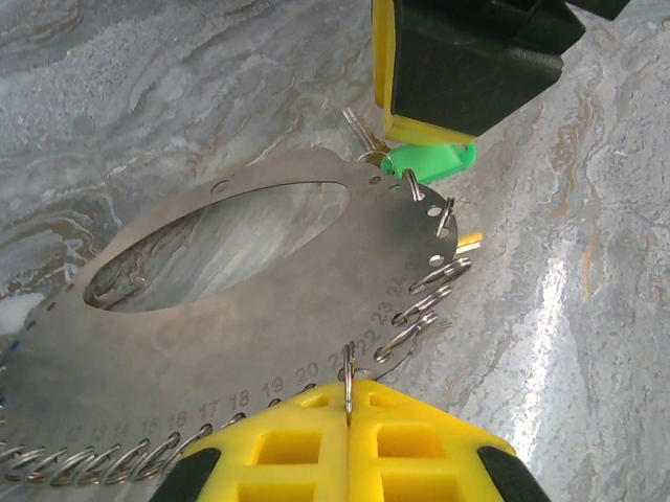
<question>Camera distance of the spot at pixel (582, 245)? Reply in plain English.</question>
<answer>In camera coordinates, the spot at pixel (582, 245) has a depth of 18.5 centimeters.</answer>
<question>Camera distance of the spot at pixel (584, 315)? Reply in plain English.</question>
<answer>In camera coordinates, the spot at pixel (584, 315) has a depth of 17.4 centimeters.</answer>
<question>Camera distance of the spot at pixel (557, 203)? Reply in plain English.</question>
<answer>In camera coordinates, the spot at pixel (557, 203) has a depth of 19.2 centimeters.</answer>
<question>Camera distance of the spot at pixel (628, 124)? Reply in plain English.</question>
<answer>In camera coordinates, the spot at pixel (628, 124) has a depth of 20.7 centimeters.</answer>
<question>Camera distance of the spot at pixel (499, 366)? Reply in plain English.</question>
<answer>In camera coordinates, the spot at pixel (499, 366) has a depth of 16.7 centimeters.</answer>
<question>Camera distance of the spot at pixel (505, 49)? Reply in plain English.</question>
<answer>In camera coordinates, the spot at pixel (505, 49) has a depth of 12.6 centimeters.</answer>
